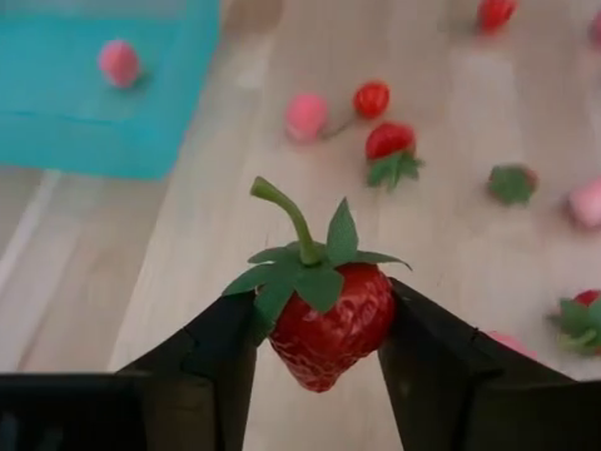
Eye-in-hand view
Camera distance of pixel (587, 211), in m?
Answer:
0.240 metres
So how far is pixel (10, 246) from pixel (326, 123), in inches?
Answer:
8.9 inches
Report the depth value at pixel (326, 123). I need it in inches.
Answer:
11.5 inches
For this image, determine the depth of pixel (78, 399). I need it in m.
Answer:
0.034 metres
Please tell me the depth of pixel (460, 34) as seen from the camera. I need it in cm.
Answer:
33.7 centimetres
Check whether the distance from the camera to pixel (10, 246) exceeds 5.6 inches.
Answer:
yes
